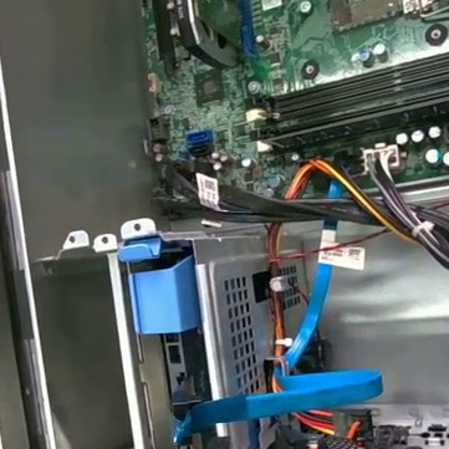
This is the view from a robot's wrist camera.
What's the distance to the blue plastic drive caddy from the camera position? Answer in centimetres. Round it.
about 20 cm
